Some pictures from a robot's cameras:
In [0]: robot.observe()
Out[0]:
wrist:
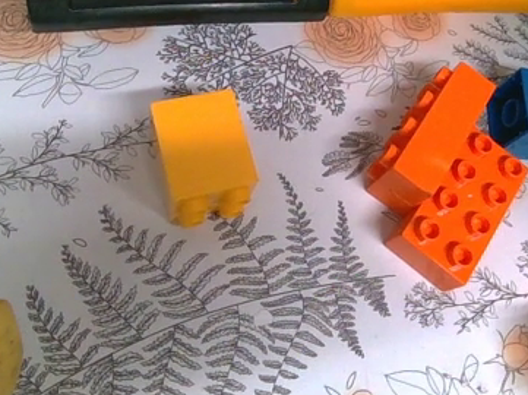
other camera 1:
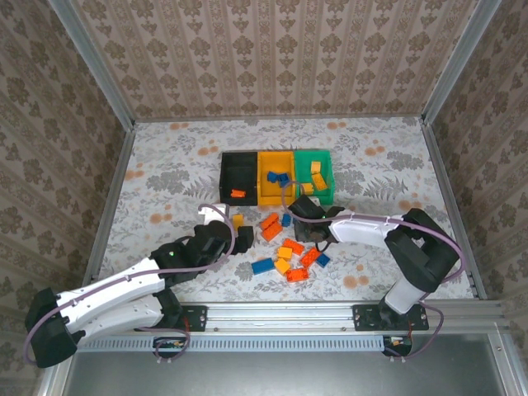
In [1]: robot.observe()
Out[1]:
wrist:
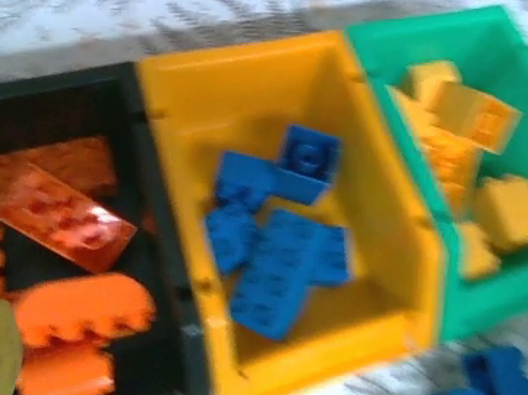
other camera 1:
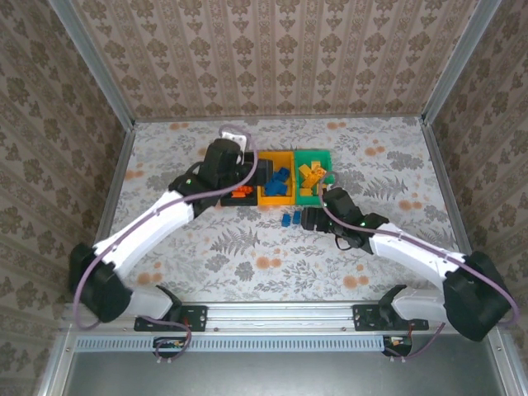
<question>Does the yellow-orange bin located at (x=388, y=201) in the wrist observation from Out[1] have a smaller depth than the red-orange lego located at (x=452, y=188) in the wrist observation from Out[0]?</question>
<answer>No</answer>
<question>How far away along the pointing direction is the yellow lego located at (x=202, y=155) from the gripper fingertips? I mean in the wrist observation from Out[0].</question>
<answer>10.8 centimeters</answer>
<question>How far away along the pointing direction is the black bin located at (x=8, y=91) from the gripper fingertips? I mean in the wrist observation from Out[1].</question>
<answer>18.3 centimeters</answer>
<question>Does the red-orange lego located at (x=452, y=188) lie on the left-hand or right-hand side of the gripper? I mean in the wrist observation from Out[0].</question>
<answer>Right</answer>
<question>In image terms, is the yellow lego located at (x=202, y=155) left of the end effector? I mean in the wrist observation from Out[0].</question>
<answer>Yes</answer>
